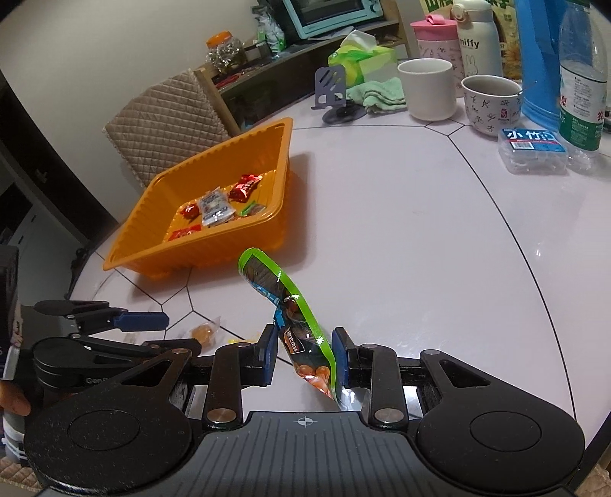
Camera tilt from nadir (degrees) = 45°
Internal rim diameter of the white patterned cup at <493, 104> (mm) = 81 millimeters
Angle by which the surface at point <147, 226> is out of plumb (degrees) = 15°
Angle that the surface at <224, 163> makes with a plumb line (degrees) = 14°
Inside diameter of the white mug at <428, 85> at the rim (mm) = 75 millimeters
